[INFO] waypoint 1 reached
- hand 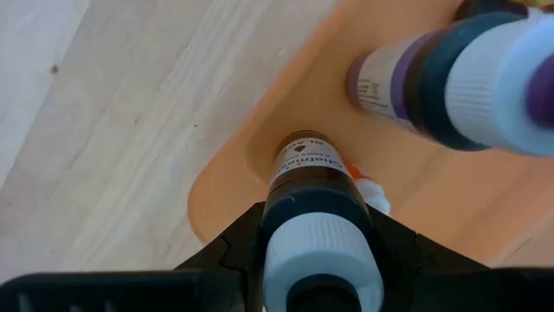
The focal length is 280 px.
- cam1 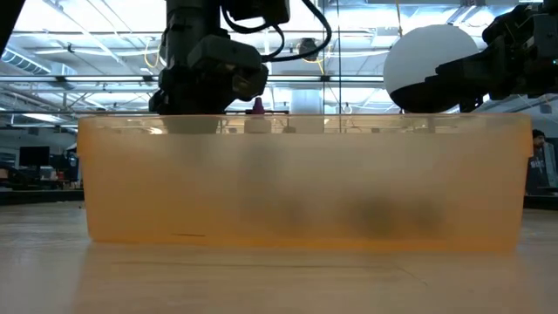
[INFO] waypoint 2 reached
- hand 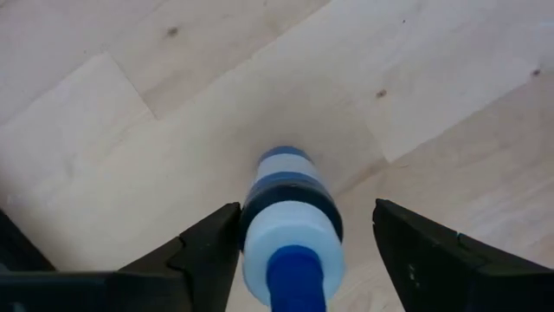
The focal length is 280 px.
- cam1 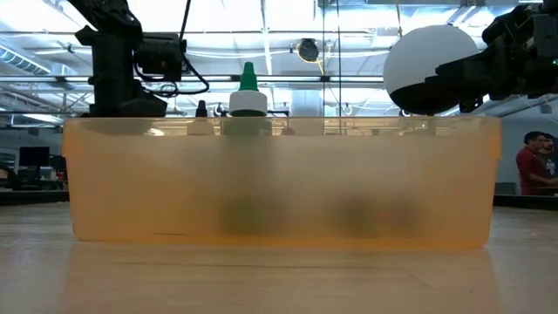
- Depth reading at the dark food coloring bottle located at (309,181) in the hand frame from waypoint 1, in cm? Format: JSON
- {"result_cm": 8.4}
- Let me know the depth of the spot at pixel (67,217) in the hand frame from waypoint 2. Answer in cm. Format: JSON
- {"result_cm": 16.7}
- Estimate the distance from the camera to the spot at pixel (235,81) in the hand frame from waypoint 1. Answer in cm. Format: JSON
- {"result_cm": 14.3}
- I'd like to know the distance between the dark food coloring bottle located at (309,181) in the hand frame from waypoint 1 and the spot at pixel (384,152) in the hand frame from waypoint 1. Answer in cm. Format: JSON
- {"result_cm": 8.7}
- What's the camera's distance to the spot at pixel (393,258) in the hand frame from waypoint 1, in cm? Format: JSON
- {"result_cm": 6.8}
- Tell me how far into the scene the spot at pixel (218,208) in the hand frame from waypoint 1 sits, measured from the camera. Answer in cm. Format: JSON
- {"result_cm": 16.6}
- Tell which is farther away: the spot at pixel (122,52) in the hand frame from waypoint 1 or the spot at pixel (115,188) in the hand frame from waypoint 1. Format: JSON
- {"result": "spot at pixel (115,188) in the hand frame from waypoint 1"}
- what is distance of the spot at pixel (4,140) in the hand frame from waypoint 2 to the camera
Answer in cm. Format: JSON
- {"result_cm": 15.6}
